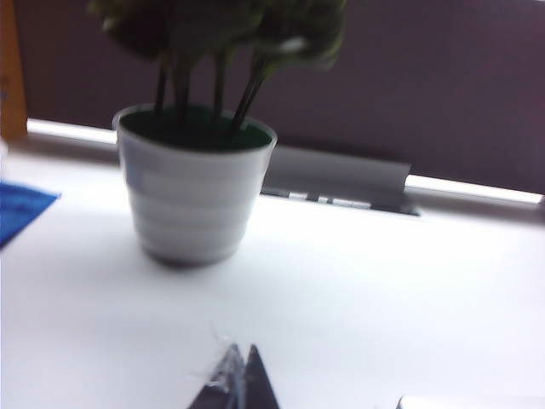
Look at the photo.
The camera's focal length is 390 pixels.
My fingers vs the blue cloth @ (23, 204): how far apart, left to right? 28.6 cm to the left.
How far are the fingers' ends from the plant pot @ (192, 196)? 26.6 cm.
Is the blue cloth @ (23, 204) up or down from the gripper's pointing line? Down.
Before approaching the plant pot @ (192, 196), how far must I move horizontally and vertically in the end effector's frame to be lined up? 7.2 cm to the left / 8.2 cm down.
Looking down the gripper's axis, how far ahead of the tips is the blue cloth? 32.1 cm.
